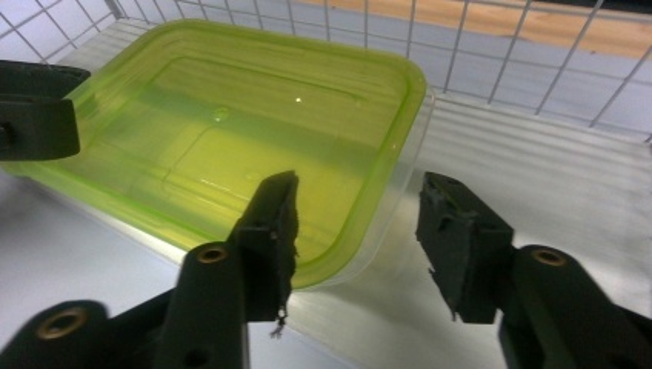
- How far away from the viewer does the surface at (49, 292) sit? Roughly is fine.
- roughly 7 inches
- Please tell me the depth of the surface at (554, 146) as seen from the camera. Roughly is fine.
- roughly 7 inches
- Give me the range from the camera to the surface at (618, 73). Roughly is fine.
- roughly 8 inches
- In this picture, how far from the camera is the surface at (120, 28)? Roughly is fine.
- roughly 11 inches
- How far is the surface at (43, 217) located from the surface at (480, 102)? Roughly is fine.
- roughly 11 inches
